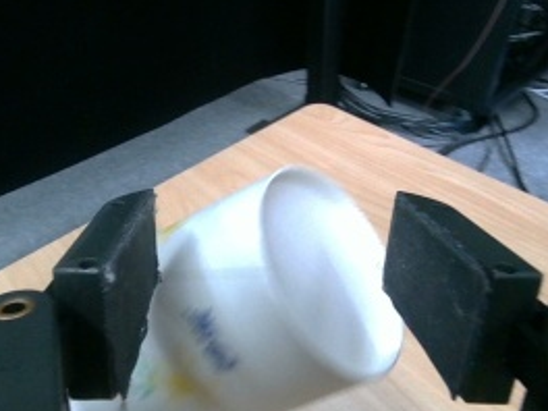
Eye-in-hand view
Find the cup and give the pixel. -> (x=277, y=277)
